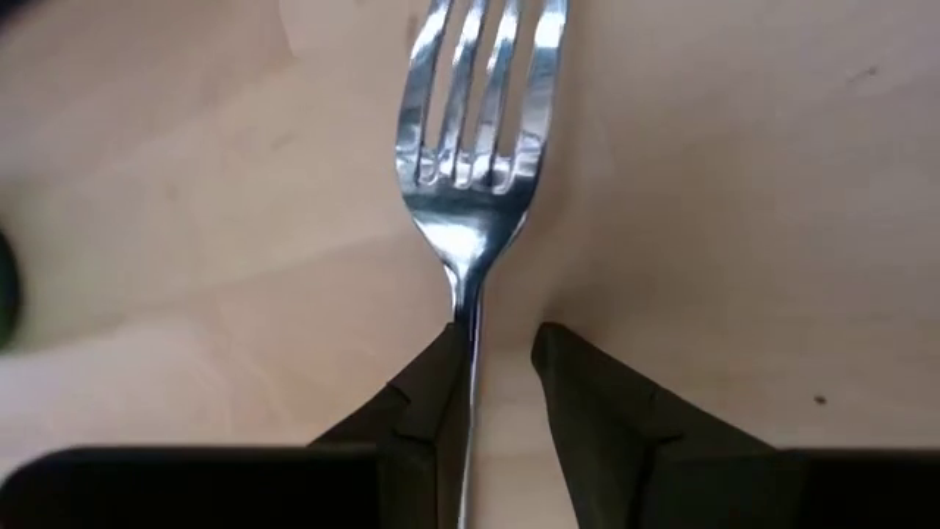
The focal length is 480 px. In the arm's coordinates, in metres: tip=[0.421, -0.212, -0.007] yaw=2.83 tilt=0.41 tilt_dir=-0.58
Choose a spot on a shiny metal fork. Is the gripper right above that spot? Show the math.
Shiny metal fork: at (479, 140)
Spot straight below the gripper: (516, 346)
Gap right in the picture: about -0.005 m
Gap up in the picture: about 0.046 m
Picture right, in the arm's axes = (cos(yaw), sin(yaw)) = (cos(2.83), sin(2.83)) = (-0.952, 0.307)
Picture up, in the arm's axes = (-sin(yaw), cos(yaw)) = (-0.307, -0.952)
Move = gap right * picture right + gap up * picture up = -0.005 * (-0.952, 0.307) + 0.046 * (-0.307, -0.952) = (-0.009, -0.045) m
New position = tip + move = (0.421, -0.212) + (-0.009, -0.045) = (0.412, -0.257) m
Length of the move = sqrt((-0.009)^2 + (-0.045)^2) = 0.046 m
Lined up (within 0.02 m)? 0.046 >= 0.02, so no
